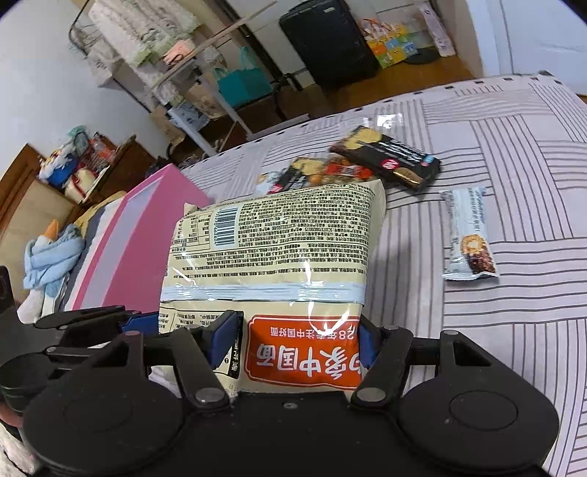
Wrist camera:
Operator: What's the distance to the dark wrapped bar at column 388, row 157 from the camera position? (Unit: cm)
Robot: It's roughly 26.2 centimeters from the lens.
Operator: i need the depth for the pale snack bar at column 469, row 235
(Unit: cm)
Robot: Roughly 18.0 centimeters from the viewpoint.
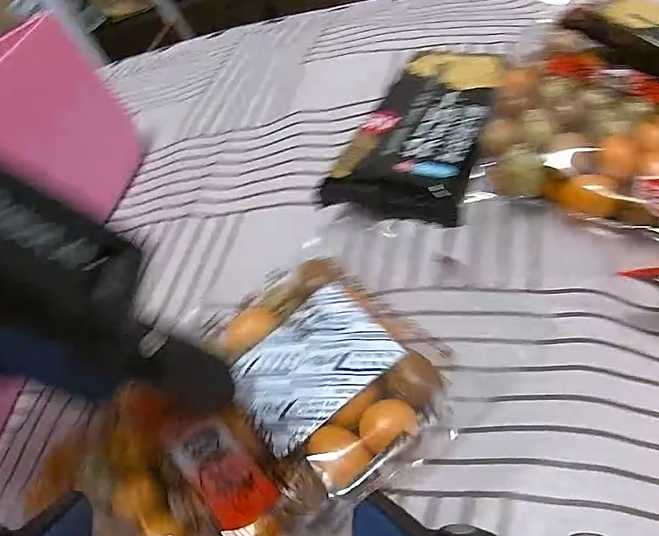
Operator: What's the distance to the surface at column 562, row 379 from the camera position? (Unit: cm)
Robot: It's roughly 17.2 centimeters from the lens.
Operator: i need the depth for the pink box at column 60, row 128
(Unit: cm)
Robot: Roughly 29.4 centimeters from the viewpoint.
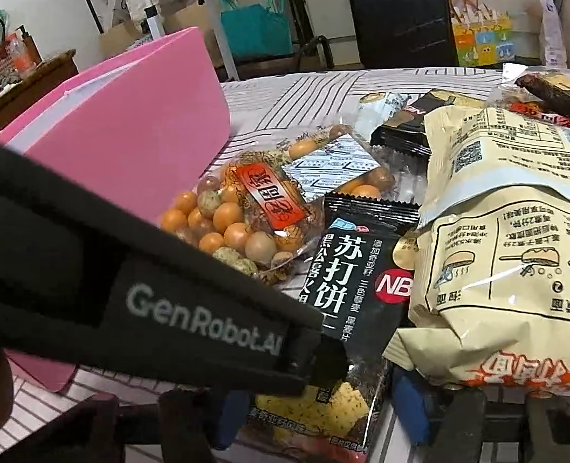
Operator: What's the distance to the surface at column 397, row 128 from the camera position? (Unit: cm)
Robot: It's roughly 23.8 centimeters from the lens.
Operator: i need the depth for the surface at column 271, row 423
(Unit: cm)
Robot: Roughly 13.0 centimeters from the viewpoint.
